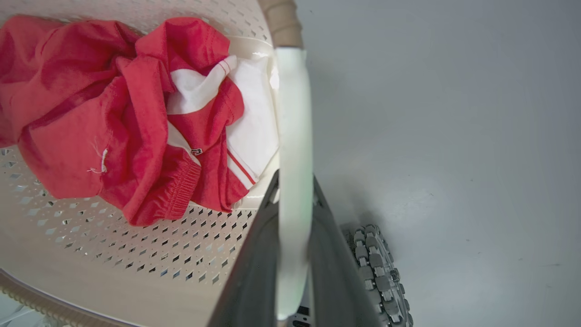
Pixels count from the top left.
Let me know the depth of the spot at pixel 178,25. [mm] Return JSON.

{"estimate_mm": 204}

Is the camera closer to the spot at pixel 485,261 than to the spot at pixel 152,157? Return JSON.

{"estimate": false}

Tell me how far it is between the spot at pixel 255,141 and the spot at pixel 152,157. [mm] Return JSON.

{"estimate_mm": 106}

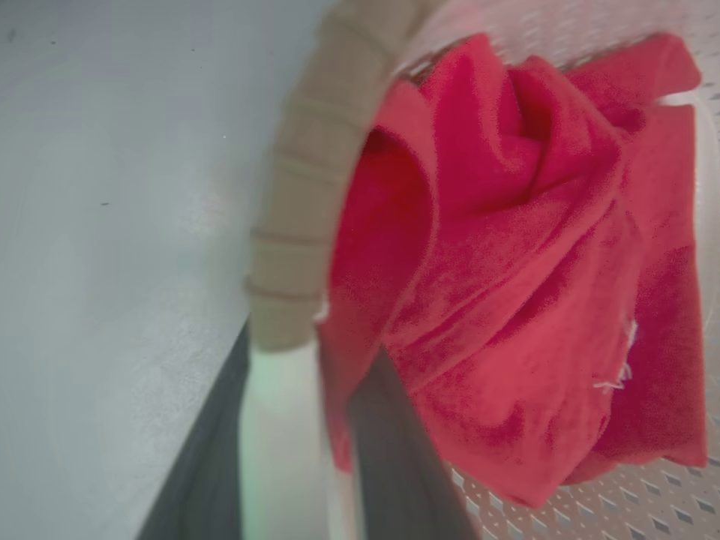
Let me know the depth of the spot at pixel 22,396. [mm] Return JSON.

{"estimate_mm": 197}

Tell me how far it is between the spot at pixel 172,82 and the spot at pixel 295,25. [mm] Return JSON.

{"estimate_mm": 75}

